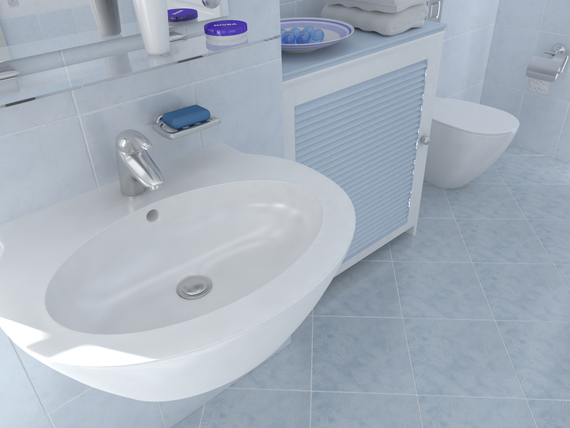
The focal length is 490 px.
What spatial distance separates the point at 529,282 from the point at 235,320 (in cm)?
166

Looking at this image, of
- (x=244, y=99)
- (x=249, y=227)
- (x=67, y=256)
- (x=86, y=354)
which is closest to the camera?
(x=86, y=354)

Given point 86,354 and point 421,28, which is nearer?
point 86,354

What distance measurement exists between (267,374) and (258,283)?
80 cm

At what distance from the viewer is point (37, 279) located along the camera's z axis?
0.78m

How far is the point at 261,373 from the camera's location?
64.7 inches

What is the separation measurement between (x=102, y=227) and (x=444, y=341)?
1.29 meters

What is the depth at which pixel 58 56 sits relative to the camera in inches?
33.9

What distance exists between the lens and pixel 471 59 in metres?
2.77

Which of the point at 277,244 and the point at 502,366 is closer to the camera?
the point at 277,244

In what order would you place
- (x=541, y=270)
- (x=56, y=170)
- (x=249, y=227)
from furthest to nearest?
(x=541, y=270)
(x=249, y=227)
(x=56, y=170)

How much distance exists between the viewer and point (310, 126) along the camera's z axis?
4.97 ft

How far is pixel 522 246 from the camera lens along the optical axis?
2164 mm

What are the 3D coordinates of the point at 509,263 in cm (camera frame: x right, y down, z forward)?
(94, 21, 207)

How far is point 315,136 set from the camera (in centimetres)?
155

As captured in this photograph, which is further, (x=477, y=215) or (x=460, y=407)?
(x=477, y=215)

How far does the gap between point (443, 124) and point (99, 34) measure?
1842 millimetres

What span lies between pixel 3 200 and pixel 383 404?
47.3 inches

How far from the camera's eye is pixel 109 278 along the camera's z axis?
907 millimetres

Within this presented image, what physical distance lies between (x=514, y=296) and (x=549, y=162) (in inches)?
48.8

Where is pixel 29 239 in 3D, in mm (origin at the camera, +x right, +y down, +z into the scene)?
(-447, 45, 864)

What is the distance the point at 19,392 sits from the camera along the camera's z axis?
1.08 metres

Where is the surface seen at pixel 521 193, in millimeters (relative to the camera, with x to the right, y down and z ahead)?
(1213, -107, 2534)
